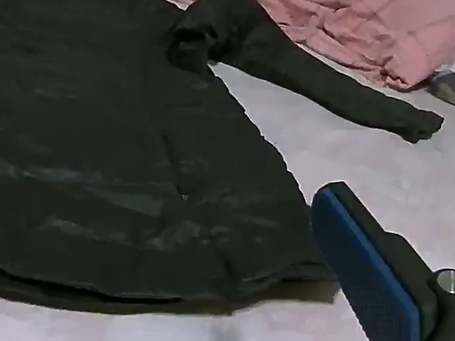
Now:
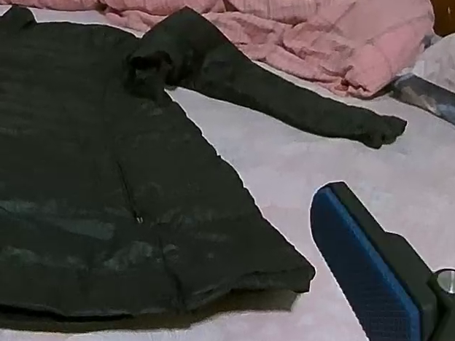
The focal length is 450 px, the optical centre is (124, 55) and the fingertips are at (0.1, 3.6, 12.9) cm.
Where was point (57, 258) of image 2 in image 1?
[101, 232]
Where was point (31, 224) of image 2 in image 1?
[75, 194]
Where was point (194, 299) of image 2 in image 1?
[245, 286]
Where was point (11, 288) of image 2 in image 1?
[55, 263]
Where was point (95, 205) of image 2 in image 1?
[141, 178]
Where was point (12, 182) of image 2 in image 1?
[54, 148]
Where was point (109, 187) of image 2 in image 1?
[155, 160]
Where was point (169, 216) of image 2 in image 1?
[216, 195]
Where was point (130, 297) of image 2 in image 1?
[180, 279]
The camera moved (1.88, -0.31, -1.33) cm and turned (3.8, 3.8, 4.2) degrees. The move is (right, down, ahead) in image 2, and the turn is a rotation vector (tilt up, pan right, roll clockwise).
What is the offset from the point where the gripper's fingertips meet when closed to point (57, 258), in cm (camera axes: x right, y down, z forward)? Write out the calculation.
In image 1: (101, 232)
Lens distortion: too large to triangulate
Estimated depth ~ 22.8 cm
Right of the camera ~ -3.7 cm
Down from the camera ~ 11.2 cm
From the fingertips = (right, down, depth) - fingertips = (-3.7, 11.2, 22.8) - (0.1, 3.6, 12.9) = (-3.8, 7.6, 9.9) cm
Is that point where the fingertips would close? no
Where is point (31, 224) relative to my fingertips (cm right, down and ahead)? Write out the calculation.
In image 1: (75, 194)
Lens distortion: too large to triangulate
Estimated depth ~ 25.6 cm
Right of the camera ~ -5.6 cm
Down from the camera ~ 10.3 cm
From the fingertips = (right, down, depth) - fingertips = (-5.6, 10.3, 25.6) - (0.1, 3.6, 12.9) = (-5.7, 6.7, 12.7) cm
Is that point where the fingertips would close? no
